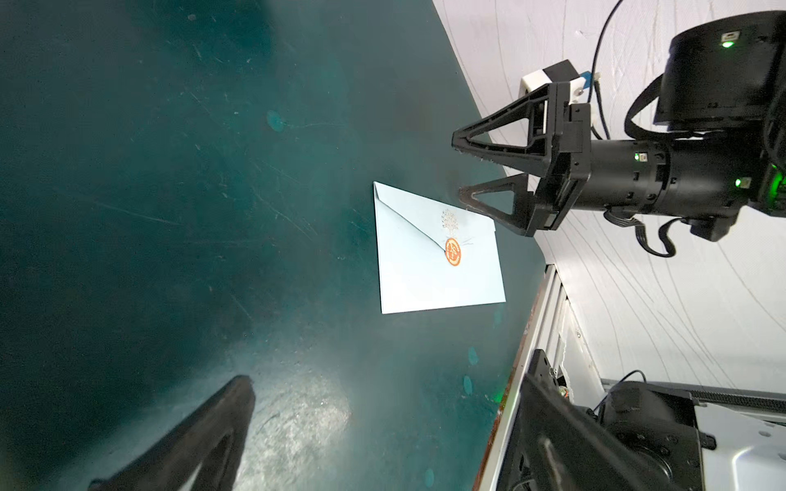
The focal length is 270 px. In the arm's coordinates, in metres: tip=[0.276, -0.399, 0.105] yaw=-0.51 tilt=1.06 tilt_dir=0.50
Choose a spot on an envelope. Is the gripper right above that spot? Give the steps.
Envelope: pixel (440, 270)
Where the gripper would land: (279, 375)
Offset right in the picture: about 0.159 m
Offset up in the picture: about 0.085 m
Picture right, in the arm's axes = (cos(yaw), sin(yaw)) = (cos(-0.51), sin(-0.51)) = (0.873, -0.488)
Picture up, in the arm's axes = (-sin(yaw), cos(yaw)) = (0.488, 0.873)
Move = offset right * picture right + offset up * picture up = 0.159 * (0.873, -0.488) + 0.085 * (0.488, 0.873) = (0.180, -0.003) m
Target = tip + move = (0.276, -0.399) + (0.180, -0.003) = (0.456, -0.402) m
Length of the move = sqrt(0.180^2 + (-0.003)^2) = 0.180 m
Lined up (within 0.02 m)? 0.180 >= 0.02, so no
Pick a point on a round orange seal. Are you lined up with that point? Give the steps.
Round orange seal: pixel (451, 246)
Where the gripper would land: (279, 375)
Offset right in the picture: about 0.181 m
Offset up in the picture: about 0.115 m
Picture right, in the arm's axes = (cos(yaw), sin(yaw)) = (cos(-0.51), sin(-0.51)) = (0.873, -0.488)
Picture up, in the arm's axes = (-sin(yaw), cos(yaw)) = (0.488, 0.873)
Move = offset right * picture right + offset up * picture up = 0.181 * (0.873, -0.488) + 0.115 * (0.488, 0.873) = (0.214, 0.012) m
Target = tip + move = (0.276, -0.399) + (0.214, 0.012) = (0.490, -0.387) m
Length of the move = sqrt(0.214^2 + 0.012^2) = 0.214 m
Lined up (within 0.02 m)? 0.214 >= 0.02, so no
